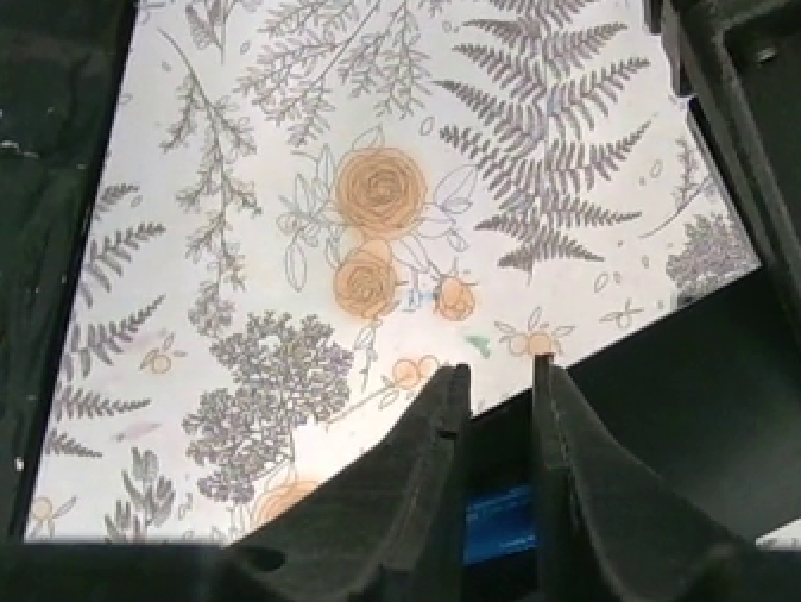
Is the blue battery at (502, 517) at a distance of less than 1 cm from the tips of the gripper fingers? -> no
